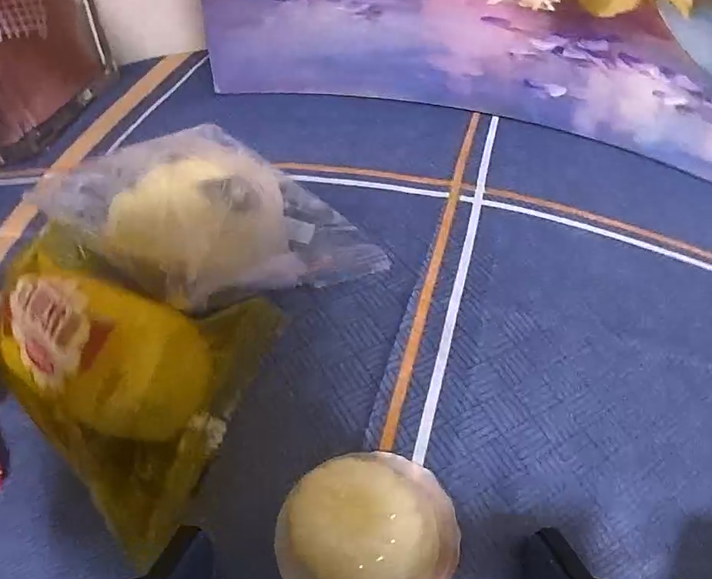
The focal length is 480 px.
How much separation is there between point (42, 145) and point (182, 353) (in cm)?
26.3

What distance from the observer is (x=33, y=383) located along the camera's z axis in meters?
0.108

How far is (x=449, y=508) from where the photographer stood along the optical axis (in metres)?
0.108

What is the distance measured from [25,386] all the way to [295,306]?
8.9 centimetres

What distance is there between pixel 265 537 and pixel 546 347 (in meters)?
0.100

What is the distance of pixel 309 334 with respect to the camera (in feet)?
0.482

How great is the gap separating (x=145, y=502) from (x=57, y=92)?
30.4 centimetres

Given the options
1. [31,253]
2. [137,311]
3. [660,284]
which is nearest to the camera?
[137,311]

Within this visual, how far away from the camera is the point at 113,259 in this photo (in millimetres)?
122

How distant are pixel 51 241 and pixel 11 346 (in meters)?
0.038

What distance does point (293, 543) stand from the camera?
0.079 m

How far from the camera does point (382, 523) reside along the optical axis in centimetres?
7.8

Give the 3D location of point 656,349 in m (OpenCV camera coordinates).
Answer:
(0.101, 0.015, 0.135)

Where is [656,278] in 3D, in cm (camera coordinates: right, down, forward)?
(11.2, -1.0, 15.4)

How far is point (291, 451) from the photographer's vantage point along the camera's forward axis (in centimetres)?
12.3

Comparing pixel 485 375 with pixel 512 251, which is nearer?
pixel 485 375

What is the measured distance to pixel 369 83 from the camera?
0.760ft

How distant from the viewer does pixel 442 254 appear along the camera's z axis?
0.538 ft

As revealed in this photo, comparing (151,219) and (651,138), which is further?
(651,138)

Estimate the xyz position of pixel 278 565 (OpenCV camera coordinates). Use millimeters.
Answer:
(-20, 69, 104)

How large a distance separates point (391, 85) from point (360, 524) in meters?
0.213

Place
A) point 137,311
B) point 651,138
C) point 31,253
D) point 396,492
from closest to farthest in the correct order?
point 396,492 → point 137,311 → point 31,253 → point 651,138
